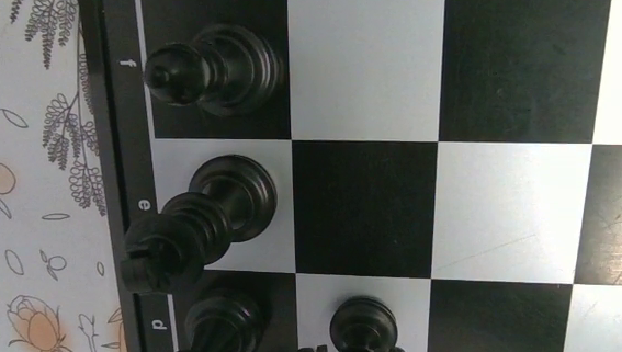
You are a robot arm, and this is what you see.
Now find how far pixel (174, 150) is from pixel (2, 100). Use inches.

2.3 inches

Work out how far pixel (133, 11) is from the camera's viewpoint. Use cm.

10.5 centimetres

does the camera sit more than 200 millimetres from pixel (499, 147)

no

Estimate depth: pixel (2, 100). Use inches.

5.3 inches

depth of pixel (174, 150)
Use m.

0.110 metres

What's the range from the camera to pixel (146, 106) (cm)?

10.9 centimetres

